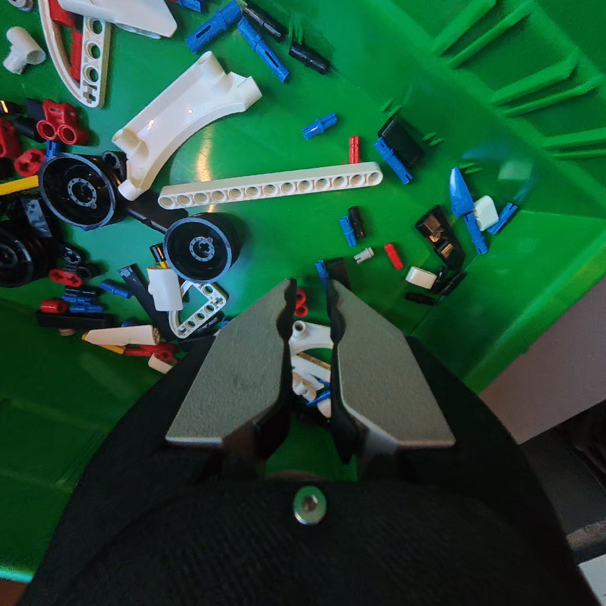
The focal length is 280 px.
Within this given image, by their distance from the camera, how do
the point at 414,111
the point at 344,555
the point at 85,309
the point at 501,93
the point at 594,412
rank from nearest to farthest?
the point at 344,555
the point at 501,93
the point at 414,111
the point at 85,309
the point at 594,412

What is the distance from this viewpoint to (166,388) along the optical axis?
0.077 metres

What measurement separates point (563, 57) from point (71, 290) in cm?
21.1

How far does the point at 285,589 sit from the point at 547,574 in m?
0.041

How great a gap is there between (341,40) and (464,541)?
143 millimetres

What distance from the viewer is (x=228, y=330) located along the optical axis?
9.8 centimetres

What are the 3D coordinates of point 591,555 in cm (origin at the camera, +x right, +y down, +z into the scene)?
(170.9, 149.4, 156.9)

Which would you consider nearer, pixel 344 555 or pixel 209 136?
pixel 344 555

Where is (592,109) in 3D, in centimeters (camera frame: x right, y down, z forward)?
(7.1, -4.8, 6.8)

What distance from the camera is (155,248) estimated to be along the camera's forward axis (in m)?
0.146

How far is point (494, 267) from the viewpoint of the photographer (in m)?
0.141

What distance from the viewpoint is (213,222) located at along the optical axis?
12.7 centimetres

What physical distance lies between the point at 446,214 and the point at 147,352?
0.187 m

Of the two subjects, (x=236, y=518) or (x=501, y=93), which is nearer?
(x=236, y=518)

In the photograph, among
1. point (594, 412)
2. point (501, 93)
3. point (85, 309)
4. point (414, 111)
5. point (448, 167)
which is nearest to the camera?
point (501, 93)

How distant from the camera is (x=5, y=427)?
4.78 inches

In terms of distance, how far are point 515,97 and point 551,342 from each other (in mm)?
170

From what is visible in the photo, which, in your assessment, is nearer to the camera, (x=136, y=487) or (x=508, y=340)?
(x=136, y=487)

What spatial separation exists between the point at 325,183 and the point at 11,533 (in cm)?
18.0

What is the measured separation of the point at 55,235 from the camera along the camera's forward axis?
0.474ft

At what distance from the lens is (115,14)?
0.108 meters

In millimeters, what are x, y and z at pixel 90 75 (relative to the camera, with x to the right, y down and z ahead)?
(-88, -94, 122)

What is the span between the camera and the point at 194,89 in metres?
0.120
